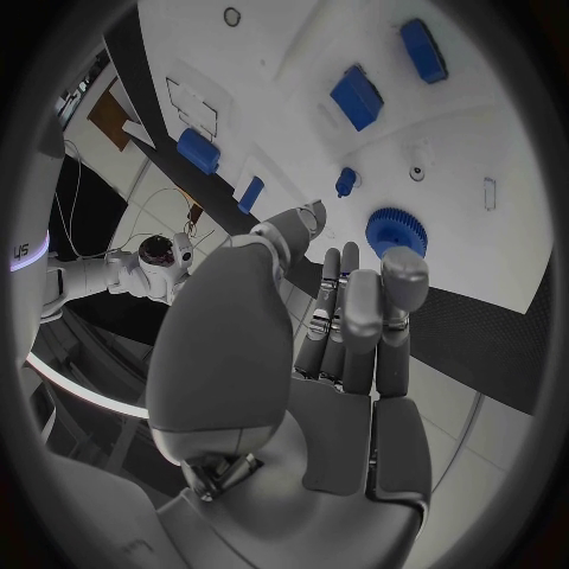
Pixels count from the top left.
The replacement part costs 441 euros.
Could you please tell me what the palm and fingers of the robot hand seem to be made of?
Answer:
They seem to be made of grey plastic and metal.
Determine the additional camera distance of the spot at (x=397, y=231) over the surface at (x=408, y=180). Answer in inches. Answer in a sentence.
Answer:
The spot at (x=397, y=231) is 1.2 inches farther back.
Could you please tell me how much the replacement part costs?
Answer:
441 euros
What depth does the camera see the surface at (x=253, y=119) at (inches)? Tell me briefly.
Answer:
Around 4.6 inches.
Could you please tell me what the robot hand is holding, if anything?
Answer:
The hand doesn't appear to be holding anything.
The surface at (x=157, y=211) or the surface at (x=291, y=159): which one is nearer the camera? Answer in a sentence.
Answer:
The closer one is the surface at (x=291, y=159).
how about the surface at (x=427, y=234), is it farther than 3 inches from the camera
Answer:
Yes.
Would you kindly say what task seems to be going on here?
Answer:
The robot seems to be getting ready to handle or sort parts laid out on a white table.
